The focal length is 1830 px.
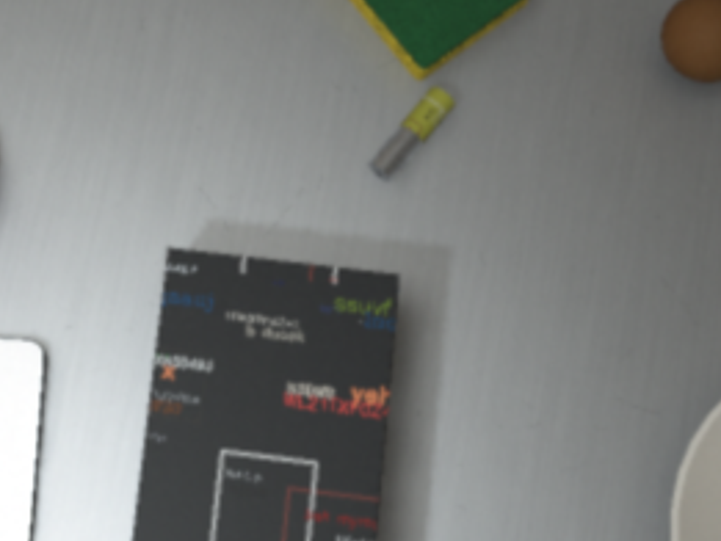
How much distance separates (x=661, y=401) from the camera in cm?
87.8

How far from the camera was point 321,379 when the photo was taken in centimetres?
79.7

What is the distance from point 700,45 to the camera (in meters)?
0.873

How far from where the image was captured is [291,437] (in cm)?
79.1

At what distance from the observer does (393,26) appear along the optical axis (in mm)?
878

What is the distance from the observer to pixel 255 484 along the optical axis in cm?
78.6

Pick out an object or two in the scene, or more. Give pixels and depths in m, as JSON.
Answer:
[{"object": "ball", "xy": [708, 37], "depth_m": 0.871}, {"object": "battery", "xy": [410, 133], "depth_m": 0.879}]
